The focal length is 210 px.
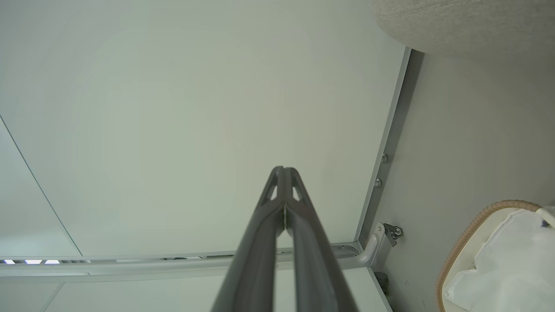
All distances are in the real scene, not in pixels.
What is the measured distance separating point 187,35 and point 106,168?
0.497 meters

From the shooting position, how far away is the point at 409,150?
0.692m

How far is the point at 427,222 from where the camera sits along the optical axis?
62.0 centimetres

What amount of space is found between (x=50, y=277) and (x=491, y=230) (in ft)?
4.184

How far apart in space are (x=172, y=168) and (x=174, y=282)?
0.412 metres

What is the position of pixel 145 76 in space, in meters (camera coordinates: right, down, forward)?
(-0.356, -0.214, 0.563)

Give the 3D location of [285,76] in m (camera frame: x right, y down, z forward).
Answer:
(0.022, -0.224, 0.597)

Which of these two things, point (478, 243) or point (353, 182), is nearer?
point (478, 243)

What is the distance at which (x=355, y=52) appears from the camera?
579mm

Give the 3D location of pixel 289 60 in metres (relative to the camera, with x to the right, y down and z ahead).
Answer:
(0.032, -0.263, 0.578)

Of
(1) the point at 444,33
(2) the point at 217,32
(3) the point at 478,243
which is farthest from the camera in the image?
(2) the point at 217,32

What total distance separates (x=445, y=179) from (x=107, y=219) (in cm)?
110.9

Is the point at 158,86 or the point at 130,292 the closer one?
the point at 158,86

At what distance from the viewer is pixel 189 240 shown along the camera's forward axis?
85.2cm

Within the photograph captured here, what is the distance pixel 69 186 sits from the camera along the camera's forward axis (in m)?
0.684

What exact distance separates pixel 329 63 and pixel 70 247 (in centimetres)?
115.6

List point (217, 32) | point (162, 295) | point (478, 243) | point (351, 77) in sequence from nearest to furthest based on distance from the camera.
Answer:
point (478, 243) < point (217, 32) < point (351, 77) < point (162, 295)

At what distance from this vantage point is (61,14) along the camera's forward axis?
0.477 metres

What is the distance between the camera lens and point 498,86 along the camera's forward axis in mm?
413

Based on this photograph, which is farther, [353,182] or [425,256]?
[353,182]

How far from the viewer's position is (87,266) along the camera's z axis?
75.6 cm

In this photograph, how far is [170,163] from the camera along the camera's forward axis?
0.684 metres

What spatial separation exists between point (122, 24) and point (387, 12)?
0.593 meters
